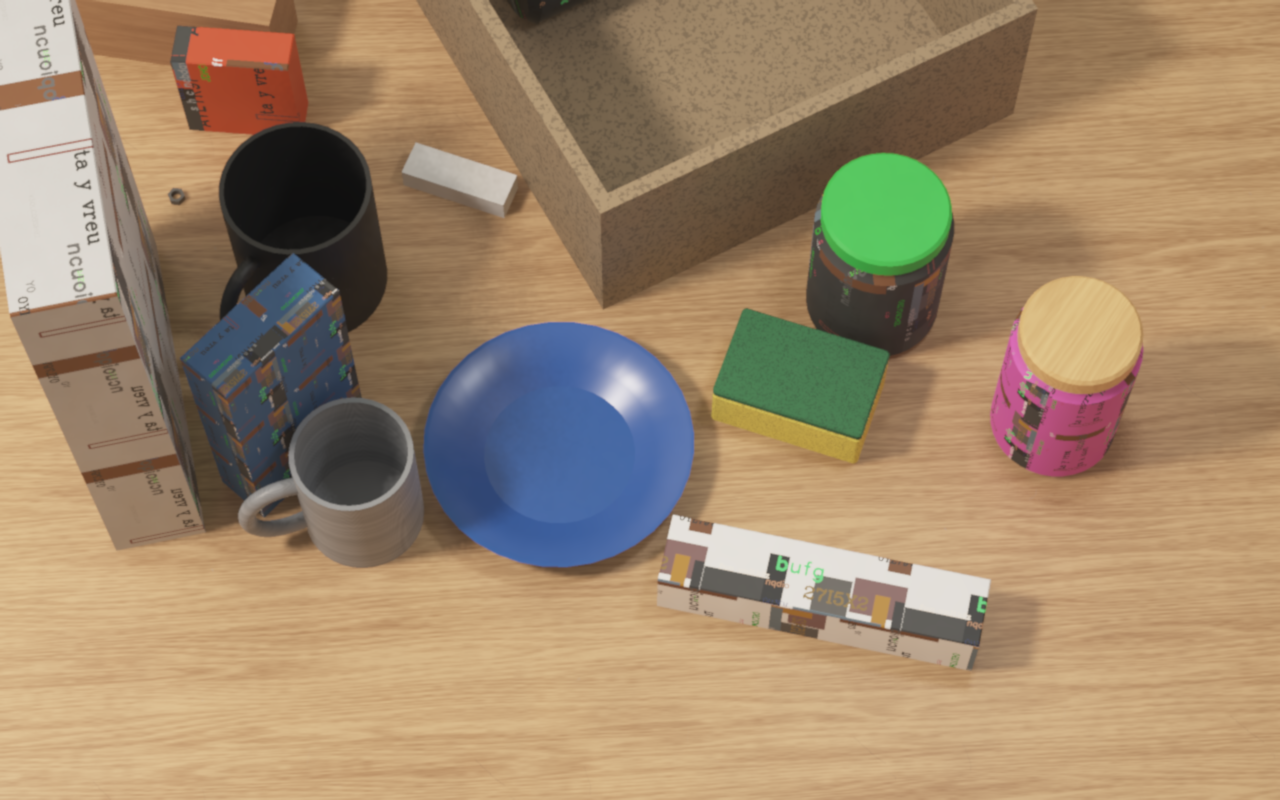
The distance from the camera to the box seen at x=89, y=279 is 1.34 m.
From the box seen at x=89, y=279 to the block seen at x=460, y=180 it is 0.40 m.
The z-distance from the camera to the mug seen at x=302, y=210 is 1.69 m.
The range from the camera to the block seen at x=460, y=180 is 1.70 m.
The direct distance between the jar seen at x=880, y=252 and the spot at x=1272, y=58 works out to 0.36 m.
